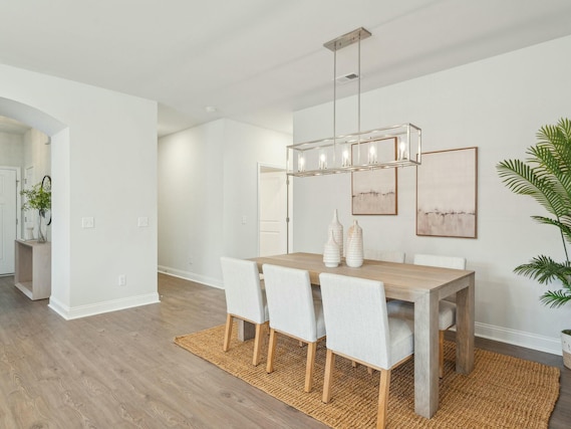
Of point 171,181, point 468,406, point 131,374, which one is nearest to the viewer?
point 468,406

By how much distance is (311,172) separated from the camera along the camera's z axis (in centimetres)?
300

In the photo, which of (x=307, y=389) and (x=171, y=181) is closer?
(x=307, y=389)

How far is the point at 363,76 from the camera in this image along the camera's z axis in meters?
3.62

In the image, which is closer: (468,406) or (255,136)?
(468,406)

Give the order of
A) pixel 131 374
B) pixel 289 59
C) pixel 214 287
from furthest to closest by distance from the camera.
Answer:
pixel 214 287, pixel 289 59, pixel 131 374

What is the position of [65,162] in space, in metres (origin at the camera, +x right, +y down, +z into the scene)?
(-2.49, -0.59, 3.91)

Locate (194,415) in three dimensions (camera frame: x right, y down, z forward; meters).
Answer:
(-0.54, 1.18, 2.02)

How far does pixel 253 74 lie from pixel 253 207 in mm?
2492

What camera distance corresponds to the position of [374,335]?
6.25 feet

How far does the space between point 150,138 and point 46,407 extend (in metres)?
3.24

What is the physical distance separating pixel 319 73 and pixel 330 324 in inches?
102

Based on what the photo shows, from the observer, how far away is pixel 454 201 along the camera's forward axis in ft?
11.1

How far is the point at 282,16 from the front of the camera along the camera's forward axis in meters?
2.53

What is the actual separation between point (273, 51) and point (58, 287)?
3.65 metres

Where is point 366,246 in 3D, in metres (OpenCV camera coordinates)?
(0.98, 0.39, 4.13)

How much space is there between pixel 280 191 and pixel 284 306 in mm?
4113

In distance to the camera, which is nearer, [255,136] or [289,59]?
[289,59]

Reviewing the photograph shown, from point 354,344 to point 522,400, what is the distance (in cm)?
116

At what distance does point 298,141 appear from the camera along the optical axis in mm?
4889

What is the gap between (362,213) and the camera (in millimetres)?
4135

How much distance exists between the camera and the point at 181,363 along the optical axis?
8.89 feet

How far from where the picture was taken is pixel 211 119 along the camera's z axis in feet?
17.6
